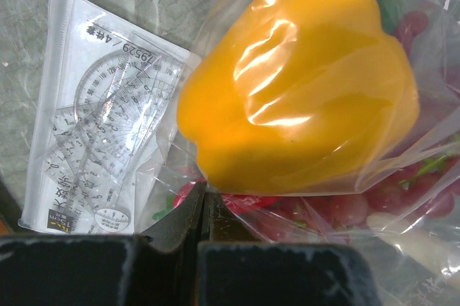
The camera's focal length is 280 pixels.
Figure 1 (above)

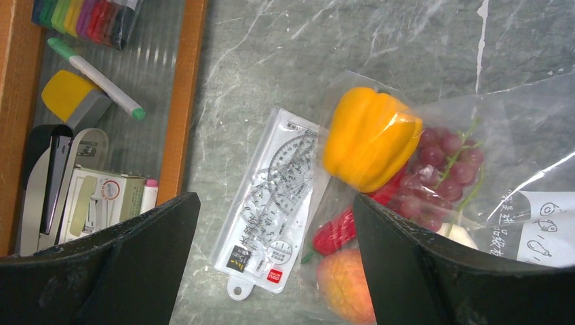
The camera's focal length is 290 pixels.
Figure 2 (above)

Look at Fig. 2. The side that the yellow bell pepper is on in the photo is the right.
